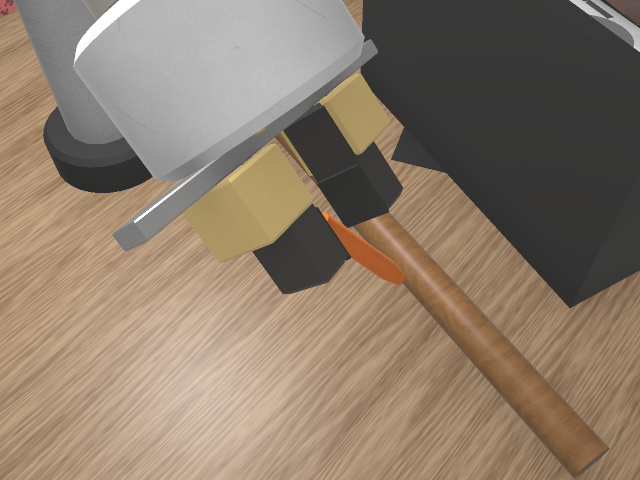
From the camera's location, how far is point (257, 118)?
178 mm

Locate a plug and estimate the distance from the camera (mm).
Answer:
[366, 253], 228 mm

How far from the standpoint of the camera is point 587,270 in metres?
0.400

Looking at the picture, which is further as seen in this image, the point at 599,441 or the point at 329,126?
the point at 599,441

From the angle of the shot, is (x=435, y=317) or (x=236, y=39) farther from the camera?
(x=435, y=317)

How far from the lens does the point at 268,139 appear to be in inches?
8.14

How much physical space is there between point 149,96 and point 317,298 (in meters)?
0.274

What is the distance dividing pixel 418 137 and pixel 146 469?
0.305m

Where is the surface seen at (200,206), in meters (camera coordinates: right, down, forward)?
(-0.034, -0.010, 0.195)

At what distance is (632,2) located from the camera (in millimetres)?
542

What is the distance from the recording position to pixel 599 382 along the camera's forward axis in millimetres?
401

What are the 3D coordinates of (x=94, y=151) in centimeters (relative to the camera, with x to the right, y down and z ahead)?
(-15.8, -6.2, 47.6)

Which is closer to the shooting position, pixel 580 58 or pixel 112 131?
pixel 580 58

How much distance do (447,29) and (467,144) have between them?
0.078 meters

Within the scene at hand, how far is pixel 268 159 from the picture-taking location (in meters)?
0.195

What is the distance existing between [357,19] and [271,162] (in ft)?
1.533

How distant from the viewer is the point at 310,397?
398mm

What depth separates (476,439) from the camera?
1.250 ft
